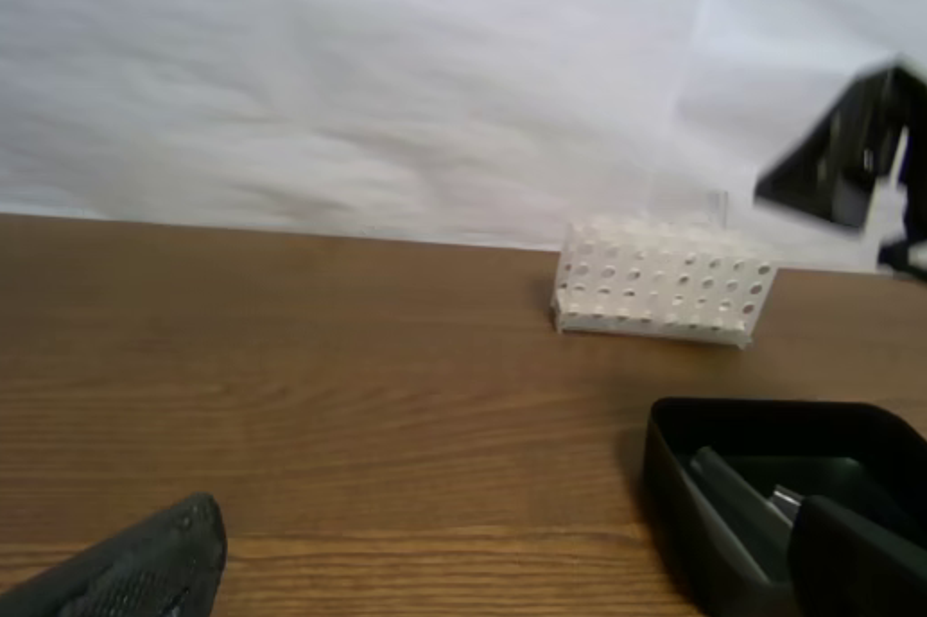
How far must I push the gripper forward so the fingertips line up with the black plastic tray at (784, 418) in cm?
=> approx. 25.2 centimetres
Relative to the gripper, how far over to the left or right is the black plastic tray at (784, 418) in cm?
=> right: 17.0 centimetres
